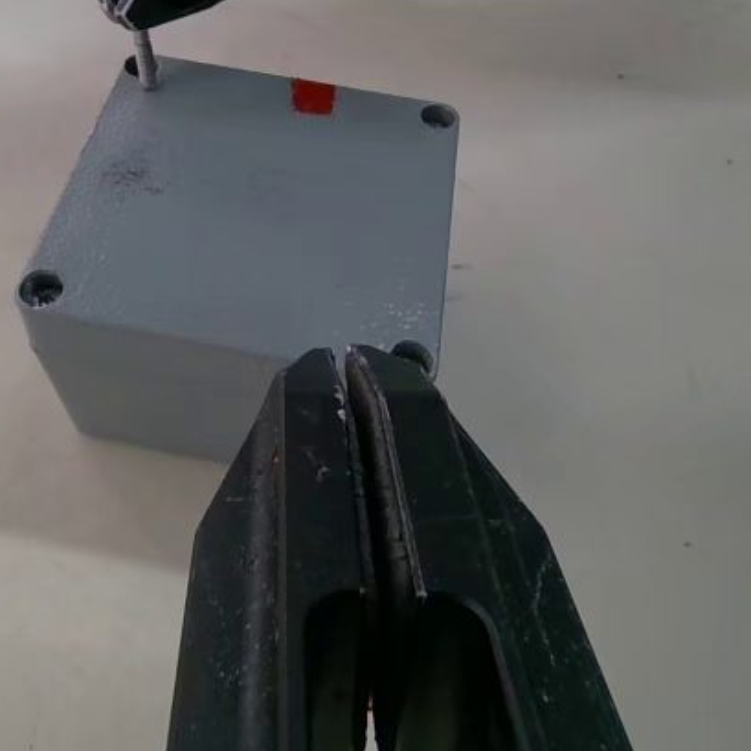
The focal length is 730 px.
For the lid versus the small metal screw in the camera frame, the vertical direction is down.
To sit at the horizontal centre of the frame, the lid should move right.
